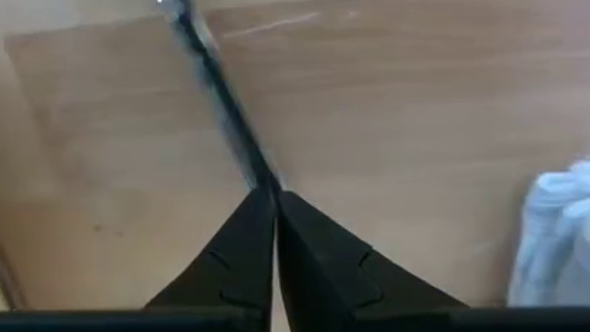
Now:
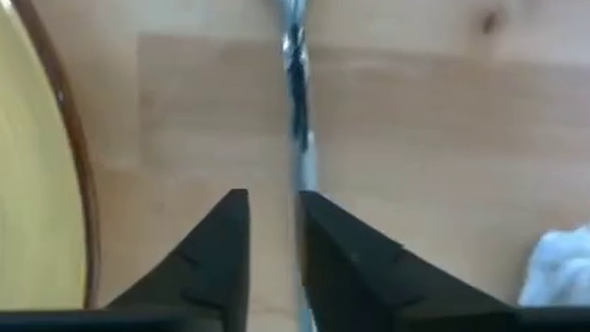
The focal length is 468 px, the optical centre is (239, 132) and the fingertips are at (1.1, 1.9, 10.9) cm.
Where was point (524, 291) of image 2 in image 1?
[522, 244]
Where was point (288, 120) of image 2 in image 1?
[215, 108]
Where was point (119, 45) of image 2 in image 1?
out of view
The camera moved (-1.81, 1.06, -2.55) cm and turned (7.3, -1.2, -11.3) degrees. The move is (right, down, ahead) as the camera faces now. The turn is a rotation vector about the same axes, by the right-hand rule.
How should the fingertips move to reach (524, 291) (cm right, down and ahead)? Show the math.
In image 1: (522, 244)
Lens distortion: small
Corrected for the turn = (522, 244) rotated by (-7.3, 1.2, 11.3) degrees = (514, 370)
Disparity in y = 370 − 291 = 79 px
Pixels from centre = 370 − 132 = 238 px
Depth = (focal length × move down − pixels from centre × move ahead) ÷ disparity = (468 × 1.06 − 238 × (-2.55)) ÷ 79 = (496.08 − (-606.9)) ÷ 79 = 1102.98 ÷ 79 = 14.0 cm
Right of the camera ≈ 8.7 cm
Down from the camera ≈ 4.8 cm
From the fingertips = (right, down, depth) − fingertips = (8.7, 4.8, 14.0) − (1.1, 1.9, 10.9) = (7.6, 2.9, 3.1) cm
Between the fingers? no
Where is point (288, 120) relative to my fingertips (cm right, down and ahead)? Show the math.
In image 1: (215, 108)
Lens distortion: small
Corrected for the turn = (215, 108) rotated by (-7.3, 1.2, 11.3) degrees = (224, 164)
Disparity in x = 224 − 288 = -64 px
Pixels from centre = 224 − 239 = -15 px
Depth = (focal length × move right − pixels from centre × move ahead) ÷ disparity = (468 × (-1.81) − (-15) × (-2.55)) ÷ (-64) = (-847.08 − 38.25) ÷ (-64) = -885.33 ÷ (-64) = 13.8 cm
Right of the camera = (x − centre x) × depth ÷ focal length = (288 − 239) × 13.8 ÷ 468 = 1.4 cm
Down from the camera = (y − centre y) × depth ÷ focal length = (120 − 132) × 13.8 ÷ 468 = -0.4 cm
From the fingertips = (right, down, depth) − fingertips = (1.4, -0.4, 13.8) − (1.1, 1.9, 10.9) = (0.3, -2.3, 2.9) cm
Between the fingers? no
